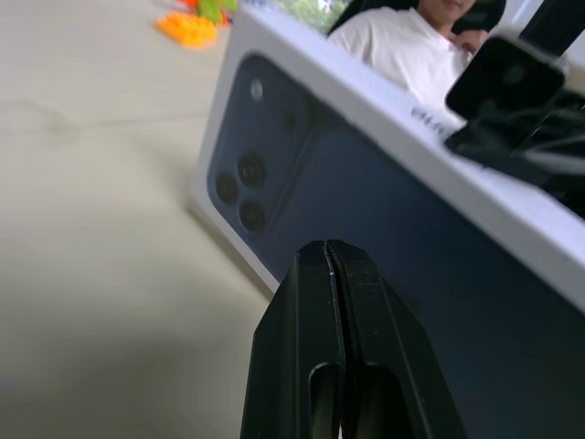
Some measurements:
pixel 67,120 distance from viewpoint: 229mm
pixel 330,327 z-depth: 62mm
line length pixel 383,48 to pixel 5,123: 920mm
